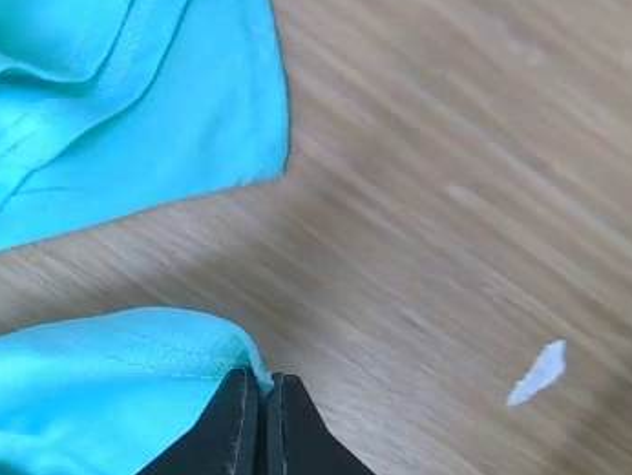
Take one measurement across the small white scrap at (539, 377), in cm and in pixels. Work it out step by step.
Actual size ≈ 2.7 cm
Edges: (519, 405), (565, 344)
Size in pixels = sqrt((565 - 519)^2 + (405 - 344)^2) = 76 px
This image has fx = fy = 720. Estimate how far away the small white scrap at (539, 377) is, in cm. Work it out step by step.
Distance from the camera = focal length * actual size / size in pixels = 720 * 2.7 / 76 = 25.6 cm
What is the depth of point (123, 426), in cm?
24.3
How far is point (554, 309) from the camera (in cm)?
25.1
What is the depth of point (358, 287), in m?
0.249
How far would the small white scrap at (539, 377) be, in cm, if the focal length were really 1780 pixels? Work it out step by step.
Distance from the camera = focal length * actual size / size in pixels = 1780 * 2.7 / 76 = 63.2 cm
